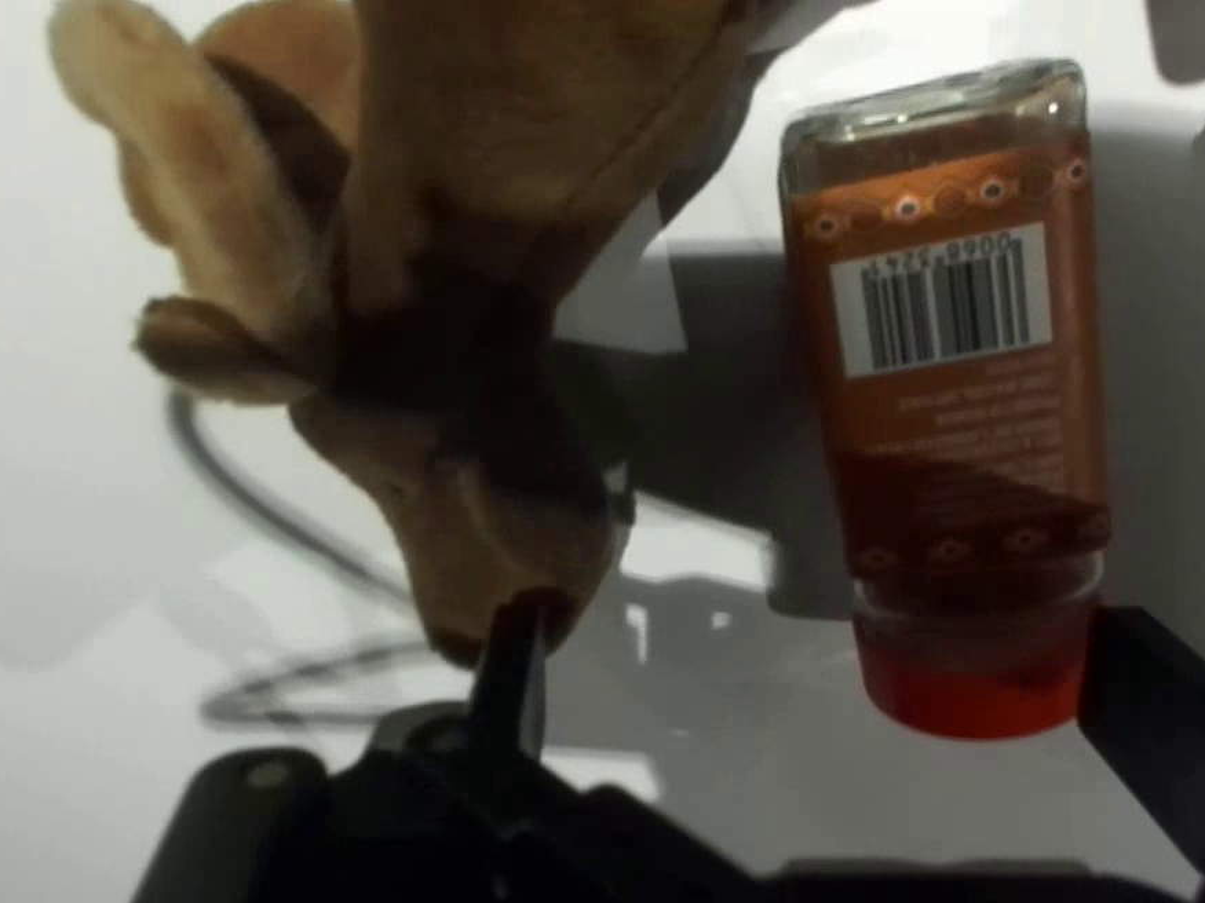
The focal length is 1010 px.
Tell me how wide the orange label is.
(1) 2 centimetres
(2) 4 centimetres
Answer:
2
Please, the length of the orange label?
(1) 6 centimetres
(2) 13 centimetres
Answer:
1
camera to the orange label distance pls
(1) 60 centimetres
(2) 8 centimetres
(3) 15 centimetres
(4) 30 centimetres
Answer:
3
